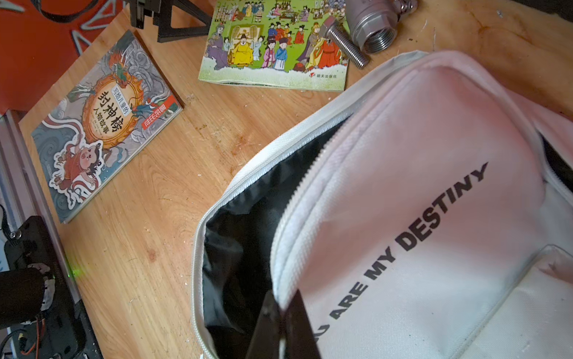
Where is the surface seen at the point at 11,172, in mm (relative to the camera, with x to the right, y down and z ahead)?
(-460, -11, 401)

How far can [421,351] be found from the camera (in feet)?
0.62

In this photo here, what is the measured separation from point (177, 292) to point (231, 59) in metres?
0.28

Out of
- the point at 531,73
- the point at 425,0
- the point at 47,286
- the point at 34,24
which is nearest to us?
the point at 531,73

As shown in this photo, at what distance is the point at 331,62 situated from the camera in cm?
27.9

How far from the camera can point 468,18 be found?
247mm

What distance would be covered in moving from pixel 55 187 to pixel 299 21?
1.382ft

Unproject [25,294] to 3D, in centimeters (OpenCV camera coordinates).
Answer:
(-32.2, 13.2, 30.7)

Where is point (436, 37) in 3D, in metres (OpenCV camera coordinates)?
(0.159, -0.142, 0.253)

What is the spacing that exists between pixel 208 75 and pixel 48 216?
31.7 cm

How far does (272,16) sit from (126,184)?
0.29 metres

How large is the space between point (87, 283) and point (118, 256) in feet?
0.19

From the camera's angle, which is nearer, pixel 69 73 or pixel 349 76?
pixel 349 76

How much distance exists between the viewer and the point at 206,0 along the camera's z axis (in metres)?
0.34

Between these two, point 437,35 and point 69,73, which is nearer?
point 437,35

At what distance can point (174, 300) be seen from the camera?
29.5cm

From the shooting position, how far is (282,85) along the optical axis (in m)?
0.29

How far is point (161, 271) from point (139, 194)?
100mm

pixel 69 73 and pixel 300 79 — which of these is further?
pixel 69 73

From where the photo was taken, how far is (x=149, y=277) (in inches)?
12.12

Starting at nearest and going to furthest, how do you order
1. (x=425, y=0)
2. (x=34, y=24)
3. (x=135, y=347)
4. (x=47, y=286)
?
(x=425, y=0) < (x=135, y=347) < (x=47, y=286) < (x=34, y=24)

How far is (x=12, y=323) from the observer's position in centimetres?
30.1

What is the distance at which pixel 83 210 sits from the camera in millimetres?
351
